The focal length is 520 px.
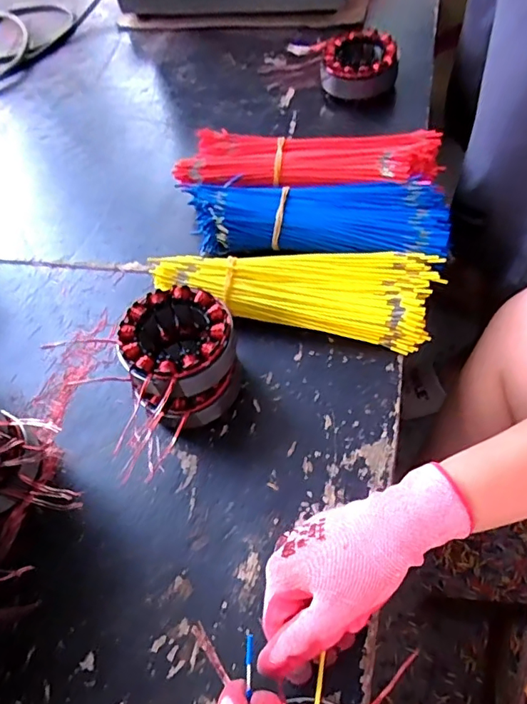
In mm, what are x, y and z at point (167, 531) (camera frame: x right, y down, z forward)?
(-74, 144, 383)

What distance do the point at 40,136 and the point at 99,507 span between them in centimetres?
54.8

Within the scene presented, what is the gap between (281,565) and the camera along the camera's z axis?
0.28m

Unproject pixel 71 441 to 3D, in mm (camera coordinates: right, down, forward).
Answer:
(-165, 84, 445)

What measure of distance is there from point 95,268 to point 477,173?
409mm

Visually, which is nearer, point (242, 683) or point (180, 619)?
point (242, 683)

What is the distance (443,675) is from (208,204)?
2.482 ft

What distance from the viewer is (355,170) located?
0.53 metres

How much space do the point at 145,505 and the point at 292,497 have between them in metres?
0.12

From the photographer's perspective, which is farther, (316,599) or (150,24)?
(150,24)

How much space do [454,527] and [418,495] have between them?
26 millimetres

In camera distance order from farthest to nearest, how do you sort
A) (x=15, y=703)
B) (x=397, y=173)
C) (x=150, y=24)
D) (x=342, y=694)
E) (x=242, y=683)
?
1. (x=150, y=24)
2. (x=397, y=173)
3. (x=15, y=703)
4. (x=342, y=694)
5. (x=242, y=683)

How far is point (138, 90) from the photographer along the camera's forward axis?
0.73 meters

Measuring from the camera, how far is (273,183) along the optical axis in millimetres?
546

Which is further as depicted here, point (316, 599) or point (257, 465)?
point (257, 465)

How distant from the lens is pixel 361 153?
1.769 feet

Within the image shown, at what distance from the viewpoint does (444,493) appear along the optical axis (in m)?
0.27

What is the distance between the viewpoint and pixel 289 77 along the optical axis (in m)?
0.67

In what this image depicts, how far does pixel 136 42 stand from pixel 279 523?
723 millimetres

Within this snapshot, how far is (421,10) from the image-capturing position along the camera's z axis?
74.0cm

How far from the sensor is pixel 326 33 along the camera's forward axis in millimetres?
757

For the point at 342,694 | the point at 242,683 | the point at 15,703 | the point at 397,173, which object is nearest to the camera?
the point at 242,683

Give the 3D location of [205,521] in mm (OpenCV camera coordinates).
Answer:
(-44, 136, 383)
